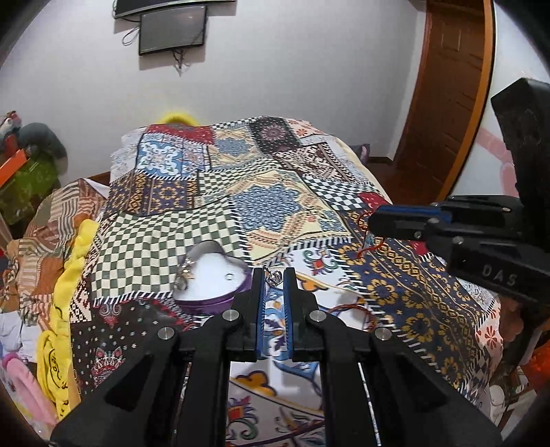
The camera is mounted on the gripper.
Prompt: Estimate how far from the lens the spot at pixel <213, 102> is. (in inches) A rough figure will do. Tell me briefly.
Response: It's about 46 in away.

Prompt: Please tell me the depth of the spot at pixel <371, 266> as seen from the camera. (in inches) A rough figure will do. Tell me briefly.
Response: The depth is 11 in.

Prompt: What's the depth of the spot at pixel <100, 166> in this frame (inches)? A rough figure will do. Tell me briefly.
Response: Estimated at 43 in.

Prompt: Distance of the spot at pixel <332, 316> from the lens (inches)? A rough figure will do. Tell me briefly.
Response: 3 in from the camera.

Prompt: Next, the distance between the spot at pixel <217, 163> and the spot at pixel <213, 102>. (in inches) A rough figure will do. Tell me briefly.
Response: Just about 35 in.

